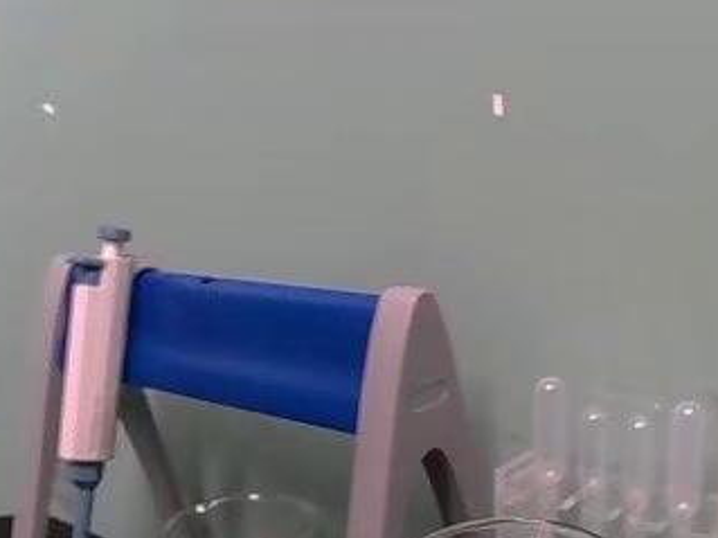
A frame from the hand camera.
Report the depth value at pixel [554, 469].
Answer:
Roughly 16.3 inches.
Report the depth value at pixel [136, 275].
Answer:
Roughly 21.6 inches.
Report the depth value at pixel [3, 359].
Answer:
Roughly 34.5 inches.
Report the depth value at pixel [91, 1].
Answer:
Roughly 27.5 inches.
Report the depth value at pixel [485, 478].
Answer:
Roughly 20.2 inches.
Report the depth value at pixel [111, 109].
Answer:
Roughly 27.6 inches.
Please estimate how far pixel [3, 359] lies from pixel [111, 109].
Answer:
approx 12.2 inches
